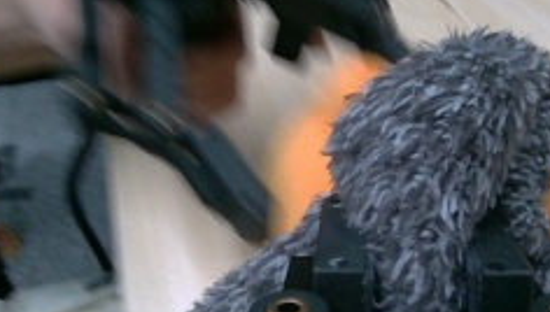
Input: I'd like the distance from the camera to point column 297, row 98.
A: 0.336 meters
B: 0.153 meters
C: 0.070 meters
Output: A
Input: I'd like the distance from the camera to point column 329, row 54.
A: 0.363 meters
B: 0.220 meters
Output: A
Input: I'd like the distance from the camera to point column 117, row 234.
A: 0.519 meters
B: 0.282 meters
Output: B
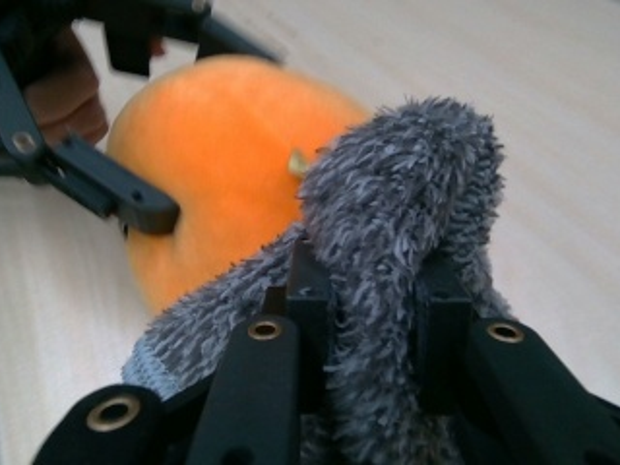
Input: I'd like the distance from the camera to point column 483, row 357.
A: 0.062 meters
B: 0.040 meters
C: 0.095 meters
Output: A
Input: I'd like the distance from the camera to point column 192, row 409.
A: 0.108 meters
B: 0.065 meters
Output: B
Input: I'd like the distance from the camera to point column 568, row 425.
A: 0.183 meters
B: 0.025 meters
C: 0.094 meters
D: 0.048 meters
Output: D
